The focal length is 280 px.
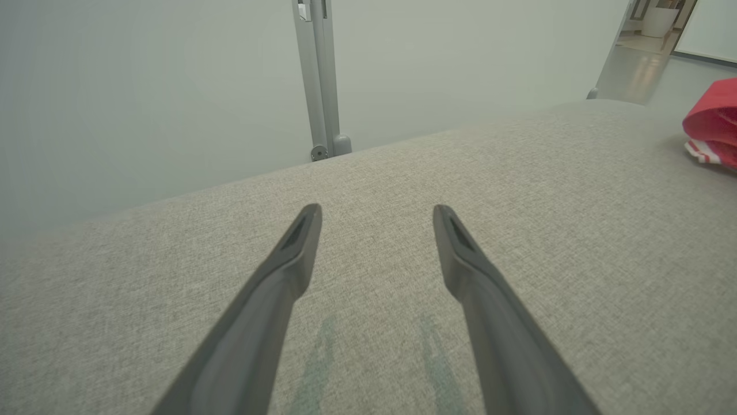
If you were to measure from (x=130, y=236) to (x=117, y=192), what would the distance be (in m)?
0.378

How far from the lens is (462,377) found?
11.8 centimetres

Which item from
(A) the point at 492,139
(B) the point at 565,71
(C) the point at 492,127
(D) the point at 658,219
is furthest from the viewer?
(B) the point at 565,71

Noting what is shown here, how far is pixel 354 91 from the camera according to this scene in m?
0.593

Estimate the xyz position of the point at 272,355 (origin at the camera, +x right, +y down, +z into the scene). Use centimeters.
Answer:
(-2.3, 3.7, 6.6)

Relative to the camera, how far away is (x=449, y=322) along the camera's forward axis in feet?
0.452

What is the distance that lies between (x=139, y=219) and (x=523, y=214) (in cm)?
29.4

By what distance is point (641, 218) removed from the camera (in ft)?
0.654

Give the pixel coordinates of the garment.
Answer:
[714,121]

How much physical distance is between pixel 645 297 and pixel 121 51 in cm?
61.7

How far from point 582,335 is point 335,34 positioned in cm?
55.7

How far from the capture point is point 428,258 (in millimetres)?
171

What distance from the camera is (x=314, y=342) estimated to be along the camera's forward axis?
0.131m

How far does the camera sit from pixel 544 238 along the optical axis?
0.182m

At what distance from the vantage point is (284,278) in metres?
0.076

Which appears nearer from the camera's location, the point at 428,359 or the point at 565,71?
the point at 428,359

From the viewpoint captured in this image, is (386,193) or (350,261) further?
(386,193)

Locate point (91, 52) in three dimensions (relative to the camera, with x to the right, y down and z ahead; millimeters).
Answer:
(-385, -203, 369)
